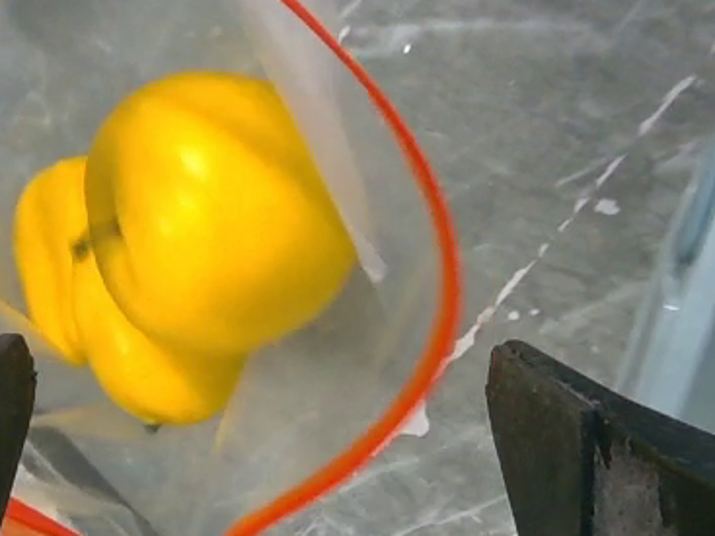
what is distance of pixel (215, 63) to the camera
[inches]
=> 14.9 inches
How far away from the viewer does pixel (597, 16) sit? [inches]
=> 13.3 inches
Compute the depth of pixel (78, 57) in camera coordinates. [inches]
=> 15.6 inches
Estimate the distance from the camera to pixel (575, 24). [inches]
=> 13.4 inches
If you measured from the camera, how much farther would pixel (548, 285) be than pixel (661, 418)? [inches]
=> 9.2 inches
how far away is pixel (488, 65) from the camera in this shot
[inches]
=> 13.7 inches
